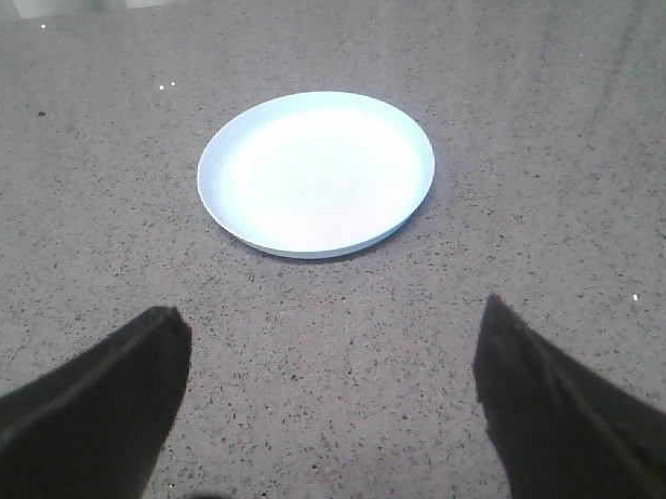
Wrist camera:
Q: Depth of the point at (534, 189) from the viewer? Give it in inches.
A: 15.9 inches
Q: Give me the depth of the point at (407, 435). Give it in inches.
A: 11.6 inches
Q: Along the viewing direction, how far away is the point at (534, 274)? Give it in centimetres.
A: 35.4 centimetres
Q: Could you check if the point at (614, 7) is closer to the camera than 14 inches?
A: No
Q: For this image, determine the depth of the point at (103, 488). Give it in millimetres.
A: 83 millimetres
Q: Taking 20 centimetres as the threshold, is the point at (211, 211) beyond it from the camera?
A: Yes
